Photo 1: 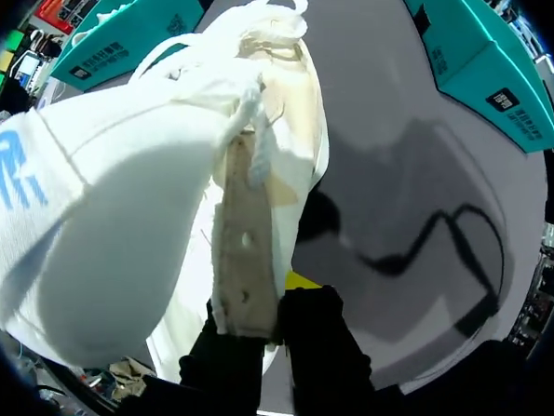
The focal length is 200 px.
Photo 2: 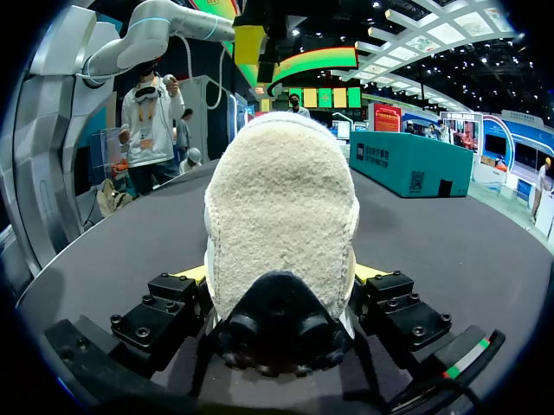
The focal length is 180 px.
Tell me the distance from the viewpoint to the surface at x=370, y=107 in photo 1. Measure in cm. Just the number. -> 19.2
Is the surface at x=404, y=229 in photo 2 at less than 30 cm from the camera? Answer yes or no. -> yes
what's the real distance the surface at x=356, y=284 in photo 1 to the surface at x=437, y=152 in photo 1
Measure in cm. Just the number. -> 19.4
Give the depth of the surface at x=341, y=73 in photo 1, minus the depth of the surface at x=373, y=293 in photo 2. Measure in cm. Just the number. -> 12.7
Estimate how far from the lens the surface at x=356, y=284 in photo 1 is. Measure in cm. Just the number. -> 20.3
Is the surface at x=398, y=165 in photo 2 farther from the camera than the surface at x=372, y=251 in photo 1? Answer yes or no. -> yes
